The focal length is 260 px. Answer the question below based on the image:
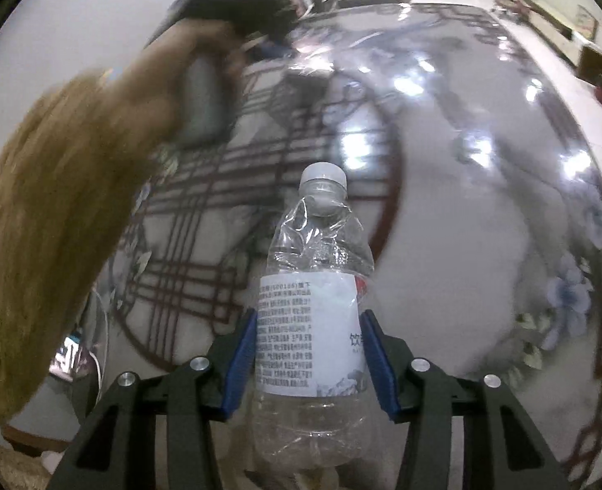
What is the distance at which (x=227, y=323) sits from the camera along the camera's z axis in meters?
0.198

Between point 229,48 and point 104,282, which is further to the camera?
point 104,282

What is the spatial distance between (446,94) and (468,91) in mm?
29

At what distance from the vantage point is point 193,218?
25.9 cm

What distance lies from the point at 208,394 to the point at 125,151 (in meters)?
0.122

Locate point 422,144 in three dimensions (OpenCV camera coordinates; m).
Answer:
(0.104, -0.087, 0.188)

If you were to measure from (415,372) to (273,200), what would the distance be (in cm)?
18.5

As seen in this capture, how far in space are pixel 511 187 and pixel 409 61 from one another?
0.662 ft

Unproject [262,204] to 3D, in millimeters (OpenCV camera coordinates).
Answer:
(-35, -37, 227)

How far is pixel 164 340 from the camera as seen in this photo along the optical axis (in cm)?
21.9

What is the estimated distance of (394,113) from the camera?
210 millimetres

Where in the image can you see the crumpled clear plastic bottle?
(312, 306)

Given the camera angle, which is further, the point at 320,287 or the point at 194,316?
the point at 194,316

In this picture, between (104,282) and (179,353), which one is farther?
(104,282)

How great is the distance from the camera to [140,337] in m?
0.236

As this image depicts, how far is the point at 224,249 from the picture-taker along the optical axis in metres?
0.227

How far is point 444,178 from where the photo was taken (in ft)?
0.563

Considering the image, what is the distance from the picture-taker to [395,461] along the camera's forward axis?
115mm
